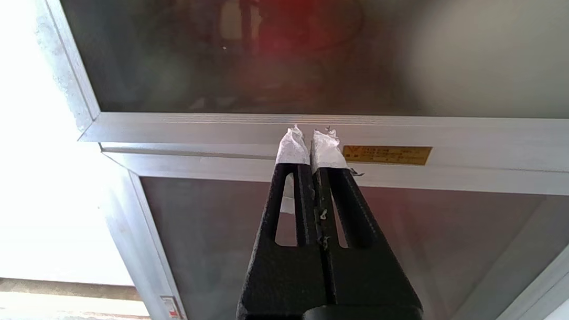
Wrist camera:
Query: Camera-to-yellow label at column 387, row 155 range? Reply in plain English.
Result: Seen from the camera, the yellow label at column 387, row 155 lies at a depth of 32.4 cm.
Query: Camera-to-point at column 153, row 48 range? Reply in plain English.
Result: Seen from the camera, the point at column 153, row 48 lies at a depth of 29.1 cm.
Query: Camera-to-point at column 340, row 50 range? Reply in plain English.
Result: Seen from the camera, the point at column 340, row 50 lies at a depth of 28.1 cm.
